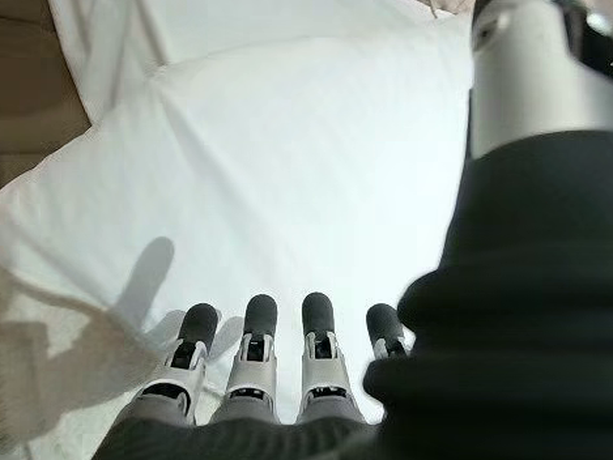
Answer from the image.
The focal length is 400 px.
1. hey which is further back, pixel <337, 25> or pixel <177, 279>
pixel <337, 25>
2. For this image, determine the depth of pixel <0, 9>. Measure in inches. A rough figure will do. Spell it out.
nineteen inches
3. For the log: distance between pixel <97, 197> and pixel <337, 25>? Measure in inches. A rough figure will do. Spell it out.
twenty-two inches
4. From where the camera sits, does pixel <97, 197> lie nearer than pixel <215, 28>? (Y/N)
Y
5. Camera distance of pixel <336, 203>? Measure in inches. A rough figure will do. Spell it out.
thirteen inches
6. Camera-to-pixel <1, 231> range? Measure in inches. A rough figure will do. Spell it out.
eleven inches
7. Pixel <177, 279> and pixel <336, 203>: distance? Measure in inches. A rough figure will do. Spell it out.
six inches
